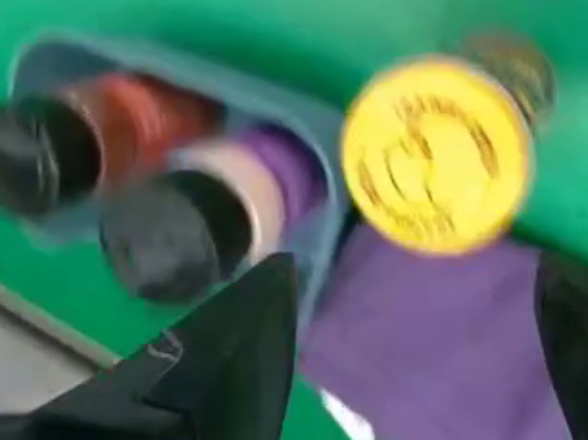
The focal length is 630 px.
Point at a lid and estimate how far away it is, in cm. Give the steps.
Position in the image: (437, 154)
Endpoints: (352, 105), (520, 206)
Size in the image = √((520 - 352)² + (206 - 105)²) = 196 px
Real size ≈ 5.1 cm
Distance = focal length · real size / size in the image = 630 · 5.1 / 196 = 16.4 cm
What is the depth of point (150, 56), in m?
0.26
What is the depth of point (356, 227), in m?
0.28
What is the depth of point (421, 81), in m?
0.16
